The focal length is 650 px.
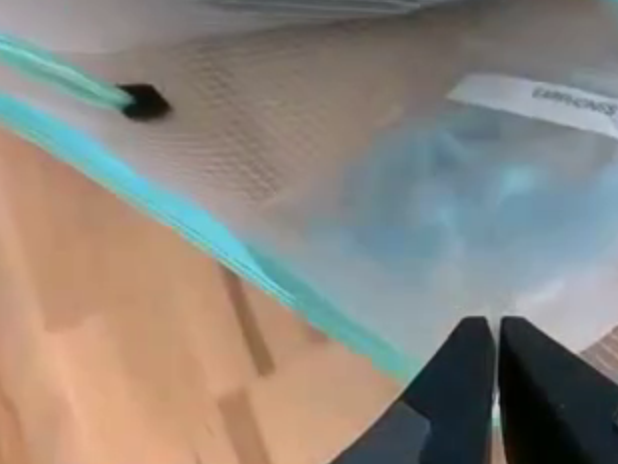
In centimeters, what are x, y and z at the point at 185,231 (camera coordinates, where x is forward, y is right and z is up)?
(20.7, -3.6, 0.0)

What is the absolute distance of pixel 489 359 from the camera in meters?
0.084

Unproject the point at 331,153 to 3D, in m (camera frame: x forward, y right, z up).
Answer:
(0.197, 0.007, 0.024)

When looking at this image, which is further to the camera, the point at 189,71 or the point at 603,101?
the point at 189,71

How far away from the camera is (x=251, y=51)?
0.213m

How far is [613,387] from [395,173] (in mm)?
120

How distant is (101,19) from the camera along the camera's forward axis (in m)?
0.230

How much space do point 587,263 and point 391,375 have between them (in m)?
0.061

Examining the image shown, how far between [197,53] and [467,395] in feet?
0.573

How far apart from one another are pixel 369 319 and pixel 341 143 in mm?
53

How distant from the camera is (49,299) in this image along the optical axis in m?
0.221

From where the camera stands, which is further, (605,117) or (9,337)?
(9,337)

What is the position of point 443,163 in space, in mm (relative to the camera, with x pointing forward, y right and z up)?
(181, 38, 20)

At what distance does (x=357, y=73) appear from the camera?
0.198 m

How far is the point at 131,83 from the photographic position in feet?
0.747

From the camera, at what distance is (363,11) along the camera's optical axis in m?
0.192

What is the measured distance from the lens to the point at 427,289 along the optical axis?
17.7cm

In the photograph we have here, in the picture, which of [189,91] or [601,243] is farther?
[189,91]

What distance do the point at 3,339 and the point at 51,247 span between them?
32 millimetres

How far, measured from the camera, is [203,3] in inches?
8.21

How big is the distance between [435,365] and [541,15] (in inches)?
5.33
